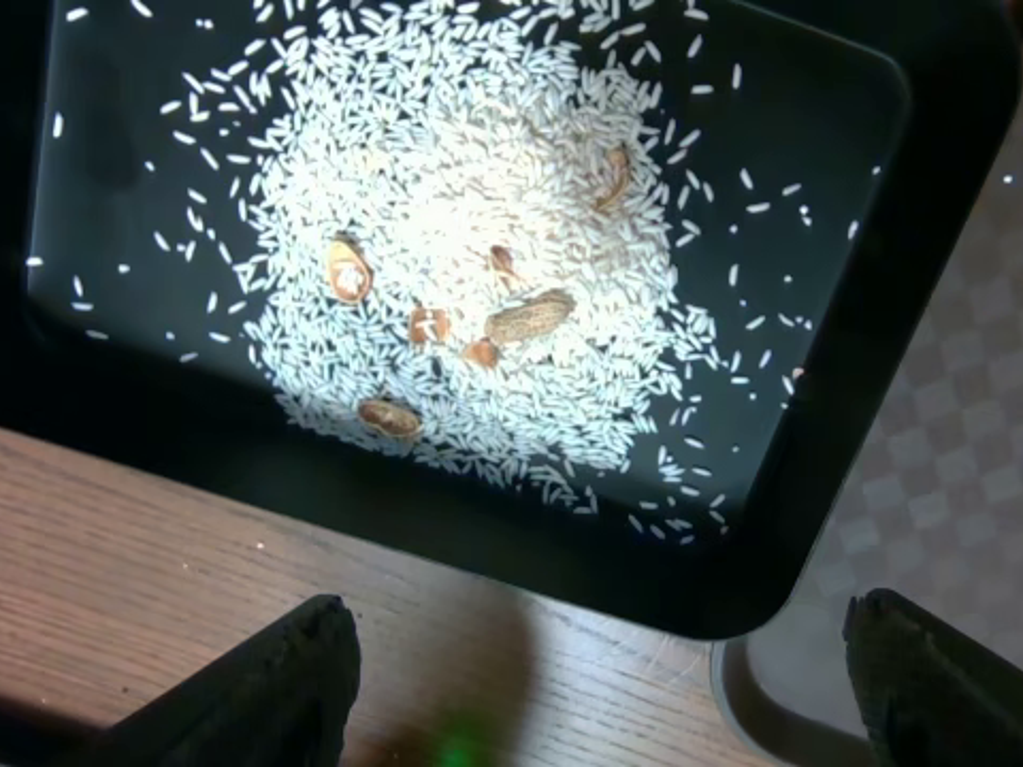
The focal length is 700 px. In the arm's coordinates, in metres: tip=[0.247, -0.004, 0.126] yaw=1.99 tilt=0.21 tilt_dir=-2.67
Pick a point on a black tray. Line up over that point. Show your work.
Black tray: pixel (881, 86)
Spot straight below the gripper: (596, 388)
Error right in the picture ≈ 0.081 m
Error up in the picture ≈ 0.092 m
Picture right, in the arm's axes = (cos(yaw), sin(yaw)) = (cos(1.99), sin(1.99)) = (-0.407, 0.913)
Picture up, in the arm's axes = (-sin(yaw), cos(yaw)) = (-0.913, -0.407)
Move = error right × picture right + error up × picture up = 0.081 × (-0.407, 0.913) + 0.092 × (-0.913, -0.407) = (-0.117, 0.037) m
Goal = tip + move = (0.247, -0.004) + (-0.117, 0.037) = (0.130, 0.033) m
Length of the move = √((-0.117)² + 0.037²) = 0.123 m
Already lined up (within 0.02 m)? 0.123 ≥ 0.02, so no
